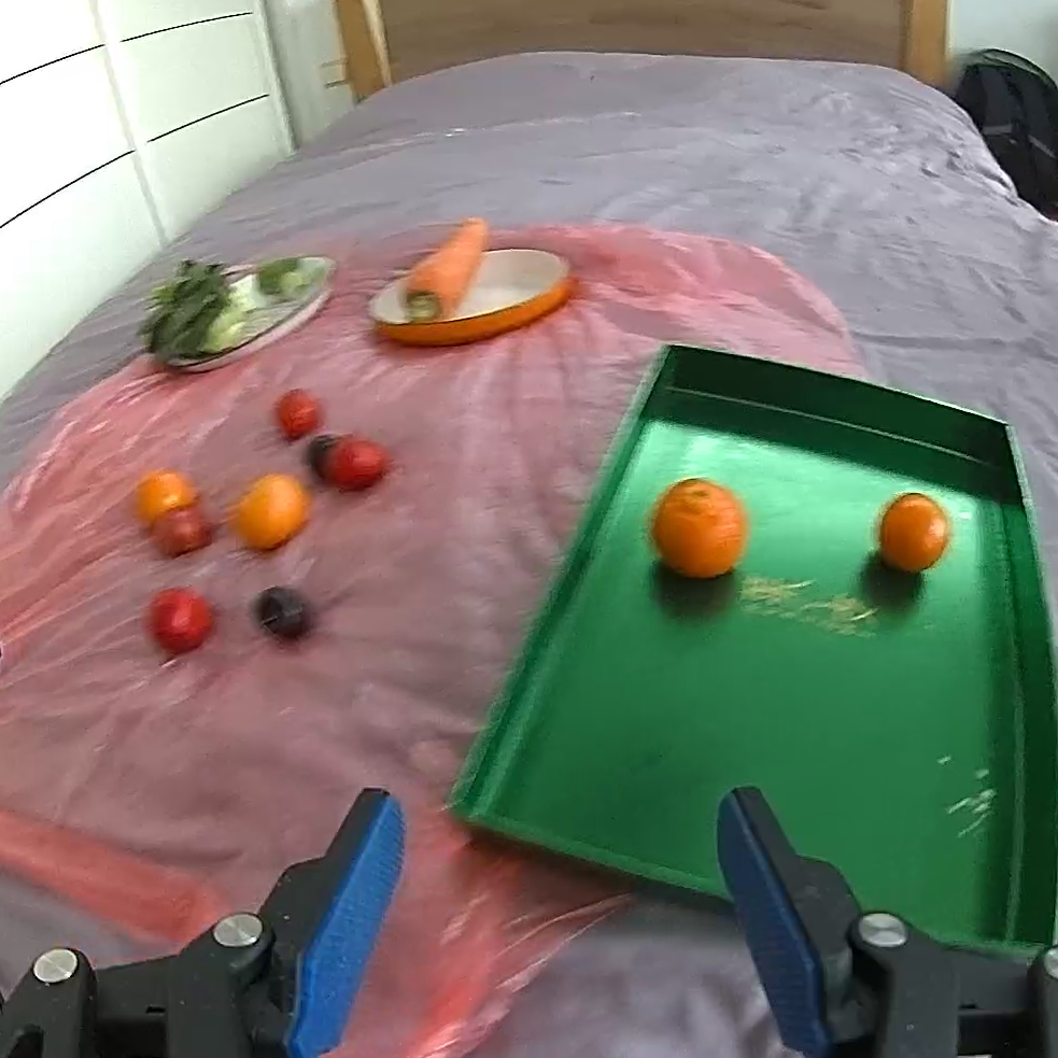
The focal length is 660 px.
If this photo were flipped top-to-bottom, on which side would the green tray at x=887, y=705 appear, left or right? Right.
Which side of the smooth orange at x=270, y=510 do I nudge, right or left, so it ends up farther from the middle of the image? Right.
Trimming one side off the image so that the smooth orange at x=270, y=510 stays in, which side goes, the right or left? Right.
Suppose a toy car drives from the green tray at x=887, y=705 straight to the photo's right side. Does it have to cross the middle of the photo? No.
